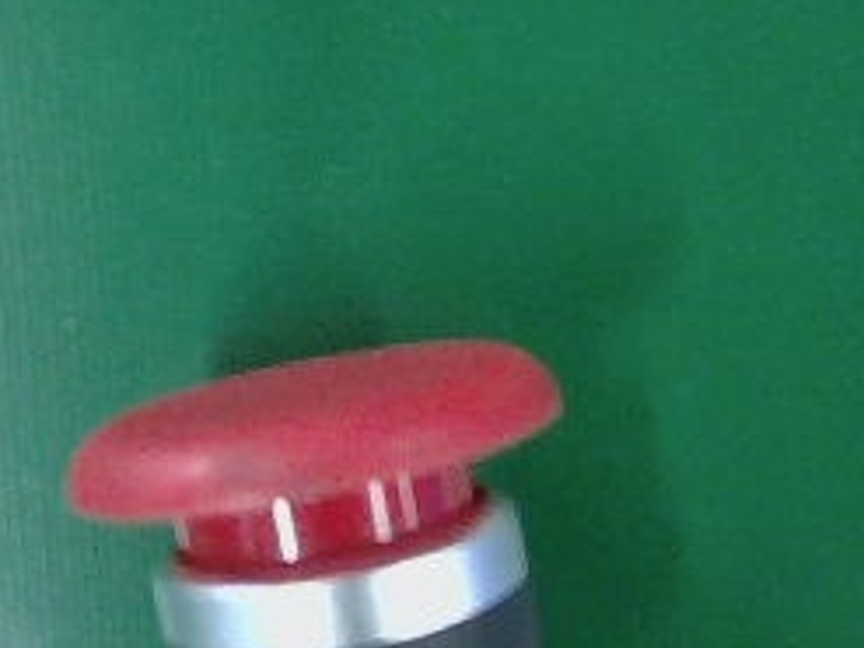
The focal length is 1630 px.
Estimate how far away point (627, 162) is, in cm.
15.0
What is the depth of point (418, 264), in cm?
15.3
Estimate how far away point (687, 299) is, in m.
0.152
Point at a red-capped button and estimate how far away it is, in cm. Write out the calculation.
Position in the image: (302, 467)
Endpoints: (74, 504), (543, 426)
Apparent size = sqrt((543 - 74)**2 + (504 - 426)**2) = 475 px
Actual size ~ 4.0 cm
Distance from the camera = focal length * actual size / apparent size = 1630 * 4.0 / 475 = 13.7 cm
